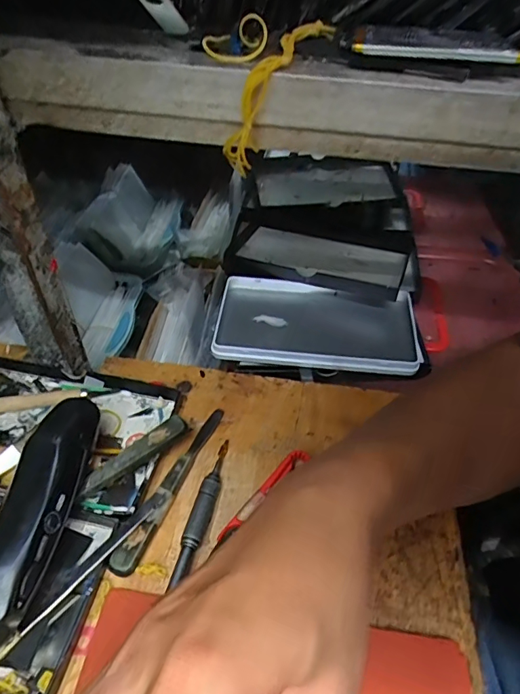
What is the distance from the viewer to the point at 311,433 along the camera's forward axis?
0.36 m

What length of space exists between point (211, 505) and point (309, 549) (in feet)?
0.48

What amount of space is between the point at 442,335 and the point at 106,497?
1.120ft

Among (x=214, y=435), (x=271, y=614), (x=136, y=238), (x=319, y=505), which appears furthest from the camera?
(x=136, y=238)

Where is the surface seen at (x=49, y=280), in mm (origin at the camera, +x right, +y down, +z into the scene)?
(-146, -46, 328)

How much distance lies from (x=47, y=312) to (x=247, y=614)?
0.26 m

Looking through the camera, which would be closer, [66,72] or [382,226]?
[66,72]

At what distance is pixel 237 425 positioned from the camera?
36.3 cm

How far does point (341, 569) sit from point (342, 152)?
0.681ft

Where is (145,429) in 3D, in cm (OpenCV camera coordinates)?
(-8.7, 6.2, 35.8)

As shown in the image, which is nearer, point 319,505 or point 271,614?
point 271,614

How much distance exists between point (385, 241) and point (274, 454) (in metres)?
0.29

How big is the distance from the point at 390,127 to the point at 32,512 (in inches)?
11.15

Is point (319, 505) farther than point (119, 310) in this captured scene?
No

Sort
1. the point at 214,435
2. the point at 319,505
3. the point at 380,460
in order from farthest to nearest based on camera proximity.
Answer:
the point at 214,435 > the point at 380,460 > the point at 319,505

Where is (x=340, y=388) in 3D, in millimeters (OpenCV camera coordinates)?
(67, 34, 391)

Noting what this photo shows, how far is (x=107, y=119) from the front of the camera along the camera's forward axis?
26.3cm

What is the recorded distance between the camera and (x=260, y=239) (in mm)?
531

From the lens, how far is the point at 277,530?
0.611ft

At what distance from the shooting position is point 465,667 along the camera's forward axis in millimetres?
257

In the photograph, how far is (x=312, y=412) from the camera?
374mm

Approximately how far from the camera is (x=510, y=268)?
54.1 centimetres

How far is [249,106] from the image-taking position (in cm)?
24.2
